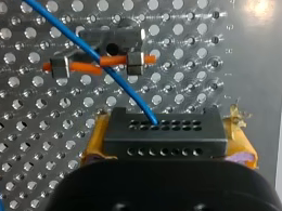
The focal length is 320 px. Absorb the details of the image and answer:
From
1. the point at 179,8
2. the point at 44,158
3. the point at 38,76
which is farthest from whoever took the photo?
the point at 44,158

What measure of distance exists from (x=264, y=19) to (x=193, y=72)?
0.235 feet

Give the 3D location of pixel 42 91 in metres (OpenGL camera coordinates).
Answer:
(-0.084, 0.012, -0.287)

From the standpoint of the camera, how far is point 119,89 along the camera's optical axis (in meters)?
0.28

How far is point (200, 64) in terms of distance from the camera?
277 mm

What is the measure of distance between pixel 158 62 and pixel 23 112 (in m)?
0.13

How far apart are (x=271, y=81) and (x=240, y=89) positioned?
1.11 inches

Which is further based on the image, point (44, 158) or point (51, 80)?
point (44, 158)

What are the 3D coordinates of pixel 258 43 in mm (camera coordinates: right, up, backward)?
(100, 52, -270)

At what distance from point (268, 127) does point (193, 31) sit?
112mm

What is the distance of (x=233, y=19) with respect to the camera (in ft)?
0.87

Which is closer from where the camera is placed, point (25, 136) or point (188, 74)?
point (188, 74)

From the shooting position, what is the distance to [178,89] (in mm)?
284

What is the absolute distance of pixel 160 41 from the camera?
272mm

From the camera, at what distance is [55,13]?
26.8cm

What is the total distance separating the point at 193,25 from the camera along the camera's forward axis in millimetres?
267

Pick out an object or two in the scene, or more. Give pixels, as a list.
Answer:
- post clip (111, 41)
- black connector (160, 128)
- blue cable (114, 77)

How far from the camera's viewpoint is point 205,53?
27.3cm
